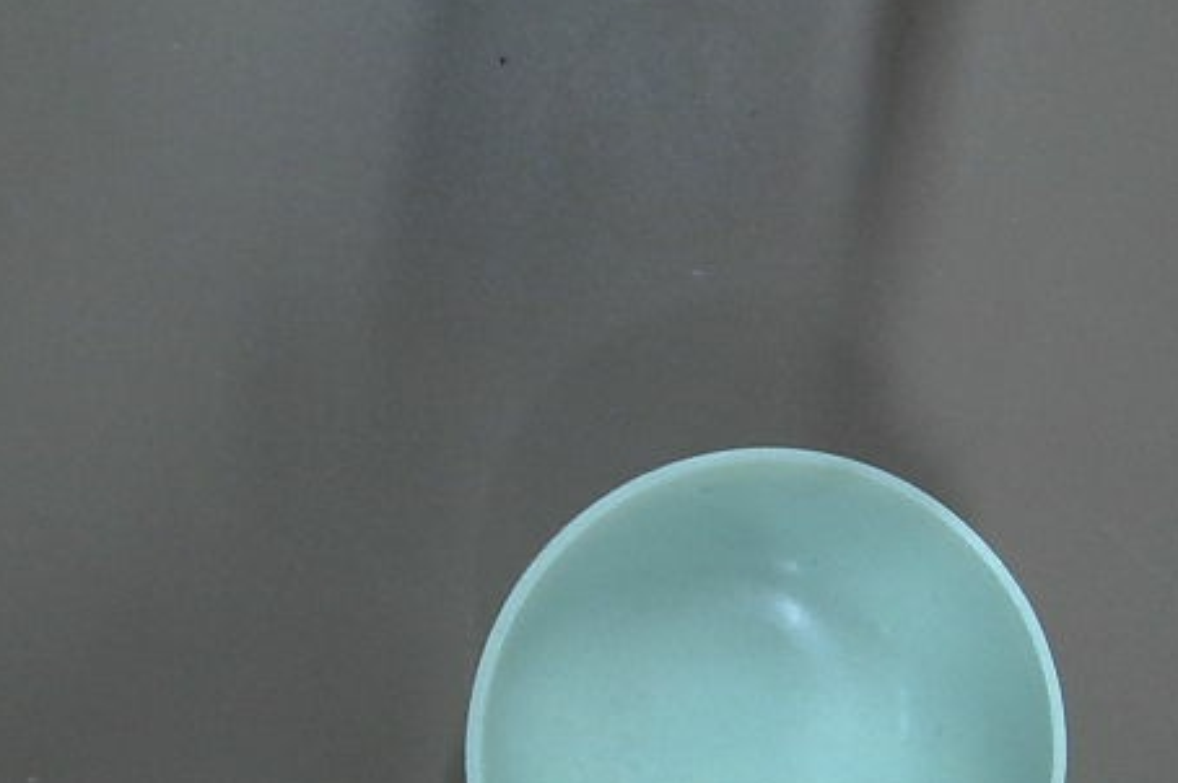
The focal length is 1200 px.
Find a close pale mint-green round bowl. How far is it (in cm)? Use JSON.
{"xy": [766, 735], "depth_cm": 32.0}
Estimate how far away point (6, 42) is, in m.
0.313
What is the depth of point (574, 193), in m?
0.324
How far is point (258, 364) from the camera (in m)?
0.316
